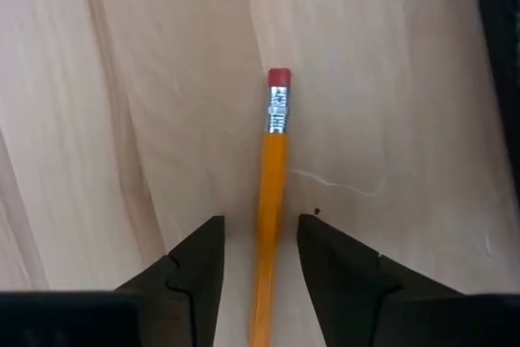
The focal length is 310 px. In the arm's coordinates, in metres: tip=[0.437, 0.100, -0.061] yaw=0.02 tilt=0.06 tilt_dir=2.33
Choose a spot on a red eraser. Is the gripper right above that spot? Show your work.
Red eraser: at (279, 77)
Spot straight below the gripper: (259, 228)
Gap right in the image ≈ 0.004 m
Gap up in the image ≈ 0.050 m
Image right, in the arm's axes = (cos(yaw), sin(yaw)) = (cos(0.02), sin(0.02)) = (1.000, 0.020)
Image up, in the arm's axes = (-sin(yaw), cos(yaw)) = (-0.020, 1.000)
Move = gap right * image right + gap up * image up = 0.004 * (1.000, 0.020) + 0.050 * (-0.020, 1.000) = (0.003, 0.050) m
New position = tip + move = (0.437, 0.100) + (0.003, 0.050) = (0.440, 0.150) m
Length of the move = sqrt(0.003^2 + 0.050^2) = 0.050 m
Lined up (within 0.02 m)? 0.050 >= 0.02, so no
